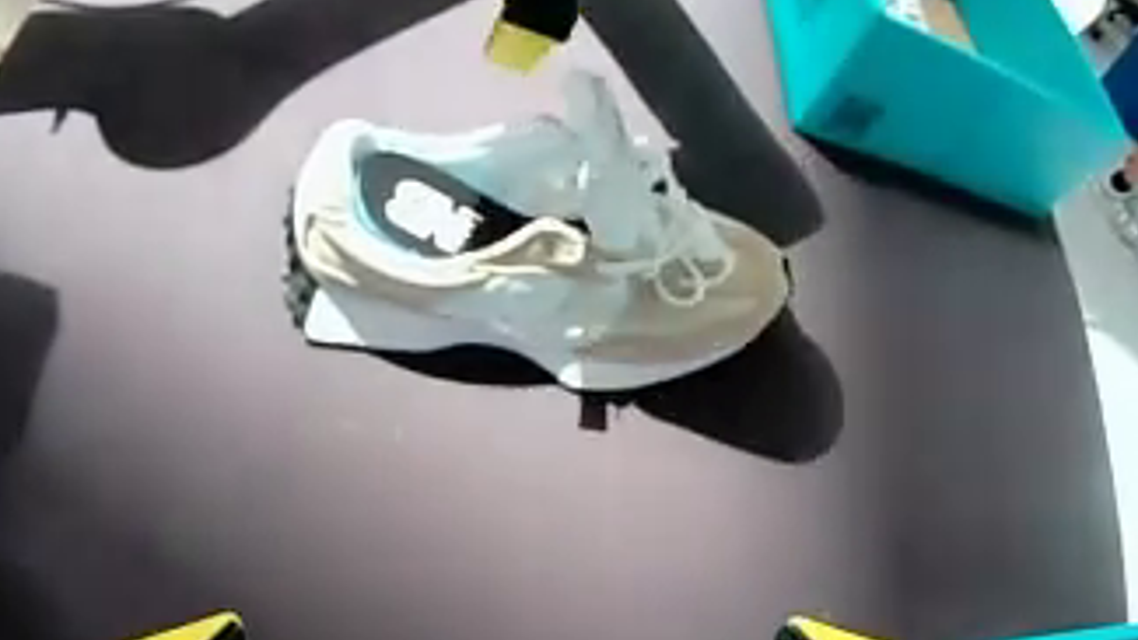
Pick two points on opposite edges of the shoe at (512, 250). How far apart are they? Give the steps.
Physical size ≈ 21.8 cm
Endpoints: (317, 291), (708, 211)
Size in pixels = √((708 - 317)² + (291 - 211)²) = 399 px
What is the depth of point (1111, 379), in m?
1.63
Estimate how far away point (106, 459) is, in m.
0.35
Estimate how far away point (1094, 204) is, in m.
1.94
